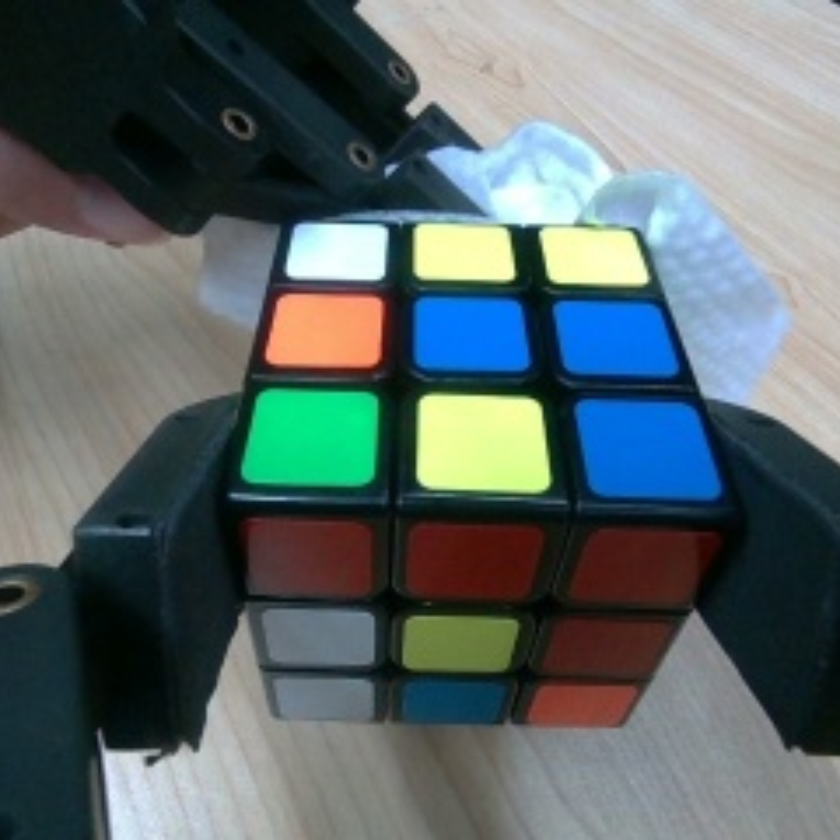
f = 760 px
Input: Which one's further back, the scrambled puzzle cube or the wipe?
Output: Comparing the wipe and the scrambled puzzle cube, the more distant object is the wipe.
Input: Width of the scrambled puzzle cube please. (Unit: inches) Round it.
Output: A gripper closing on the scrambled puzzle cube needs an opening of about 2 inches.
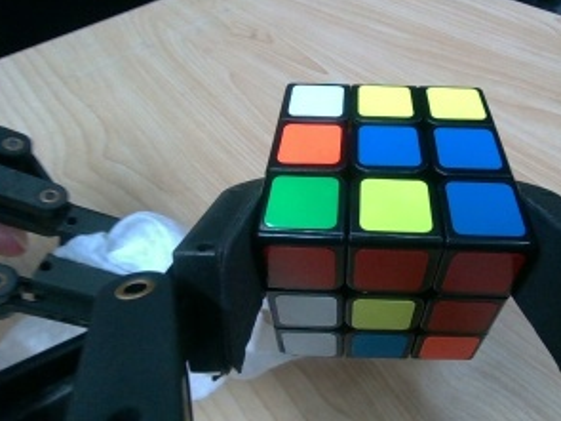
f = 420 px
Input: Width of the cube please. (Unit: inches) Round it.
Output: A gripper closing on the cube needs an opening of about 2 inches.
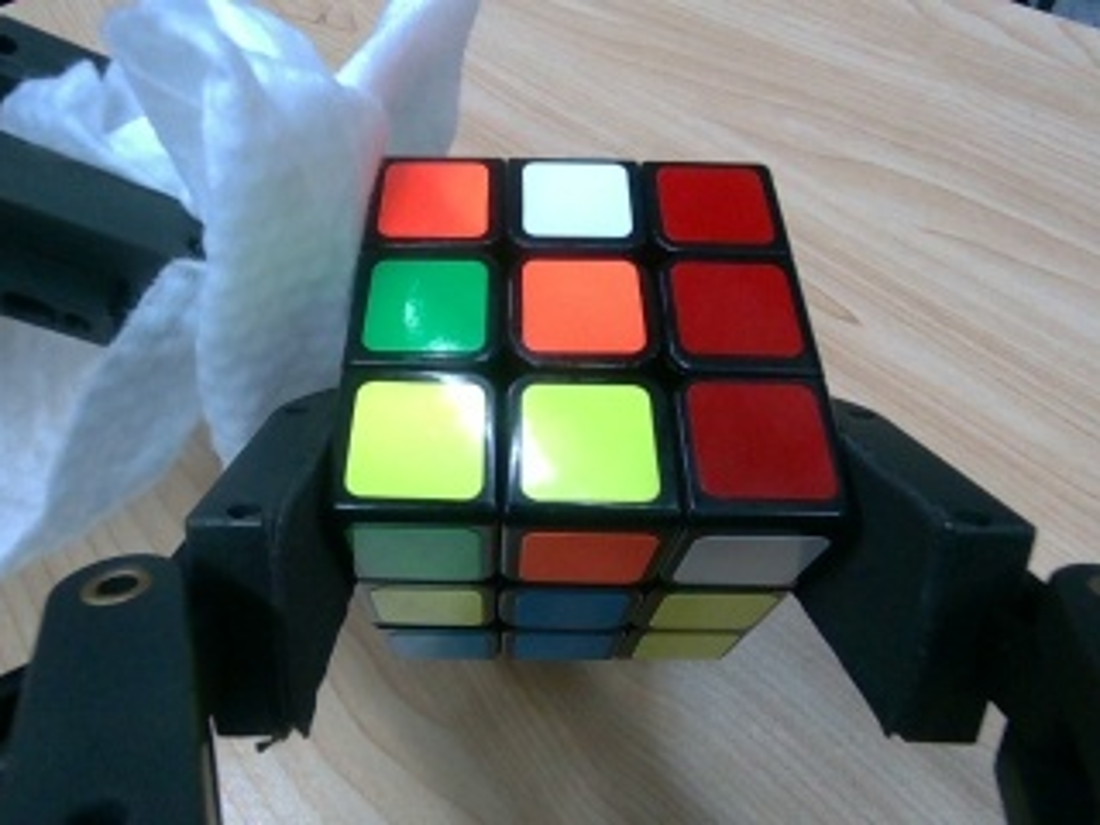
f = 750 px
Input: Width of the puzzle cube please. (Unit: inches) Round it.
Output: A gripper closing on the puzzle cube needs an opening of about 2 inches.
